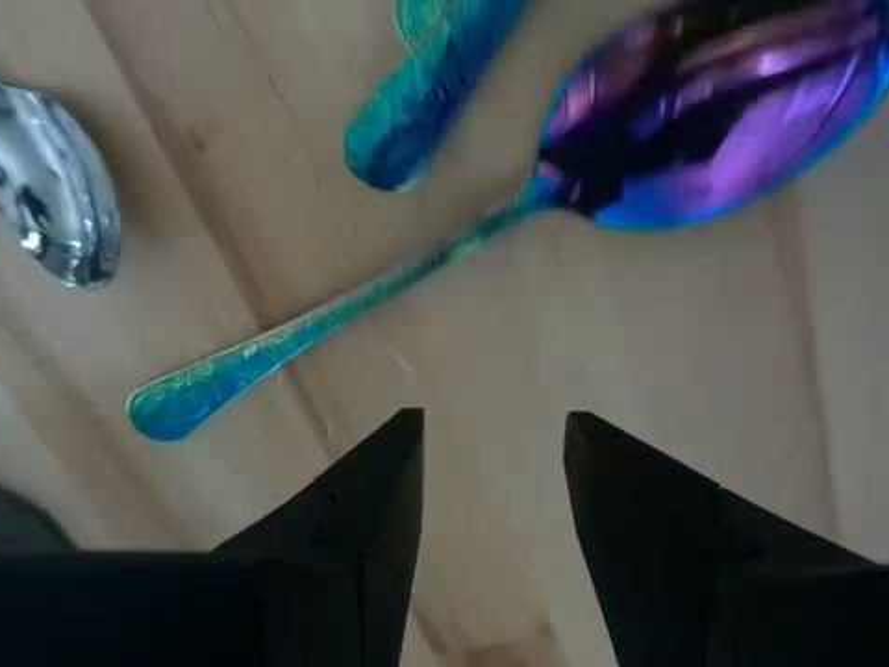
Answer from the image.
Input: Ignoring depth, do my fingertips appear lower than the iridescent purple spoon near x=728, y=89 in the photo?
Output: yes
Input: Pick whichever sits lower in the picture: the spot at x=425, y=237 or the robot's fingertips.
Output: the robot's fingertips
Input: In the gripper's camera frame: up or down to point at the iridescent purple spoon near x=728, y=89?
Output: up
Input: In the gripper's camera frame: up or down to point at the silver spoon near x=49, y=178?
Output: up
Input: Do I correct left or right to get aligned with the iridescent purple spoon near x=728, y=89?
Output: right
